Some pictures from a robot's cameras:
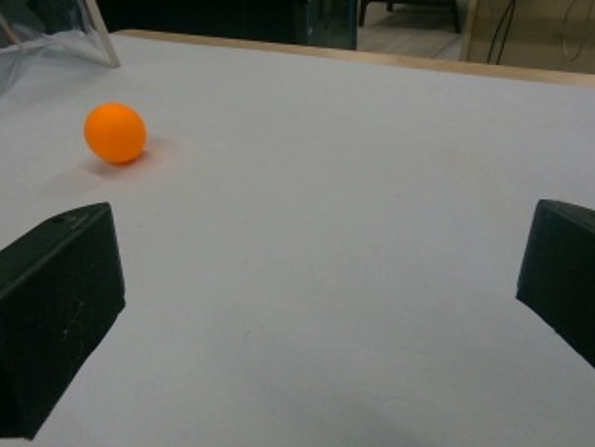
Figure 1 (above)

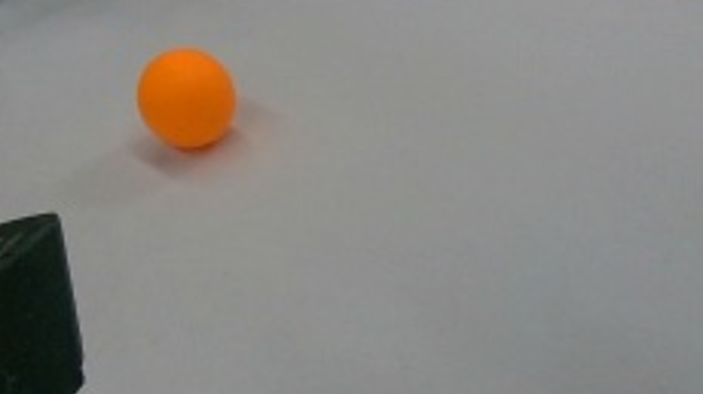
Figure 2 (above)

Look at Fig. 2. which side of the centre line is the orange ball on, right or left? left
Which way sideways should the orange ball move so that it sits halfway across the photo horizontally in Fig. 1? right
